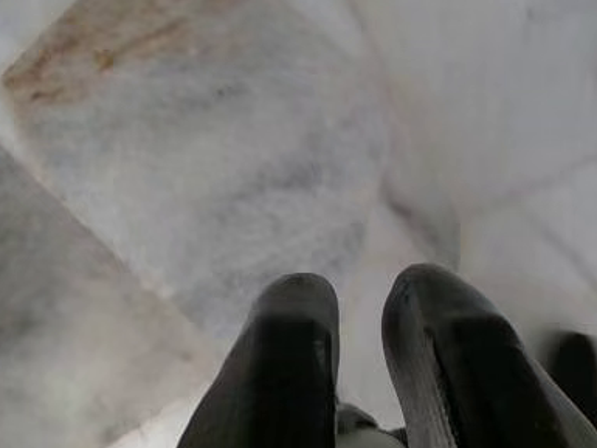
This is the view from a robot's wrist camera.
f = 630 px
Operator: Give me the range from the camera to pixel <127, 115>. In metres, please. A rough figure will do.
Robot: 0.67 metres
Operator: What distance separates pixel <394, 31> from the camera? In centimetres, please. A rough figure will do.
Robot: 69 centimetres
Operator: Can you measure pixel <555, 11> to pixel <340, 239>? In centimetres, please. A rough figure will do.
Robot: 36 centimetres
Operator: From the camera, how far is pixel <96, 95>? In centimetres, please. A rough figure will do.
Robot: 67 centimetres
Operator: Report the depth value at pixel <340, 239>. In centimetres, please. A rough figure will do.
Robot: 66 centimetres
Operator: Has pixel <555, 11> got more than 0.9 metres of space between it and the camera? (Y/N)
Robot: N
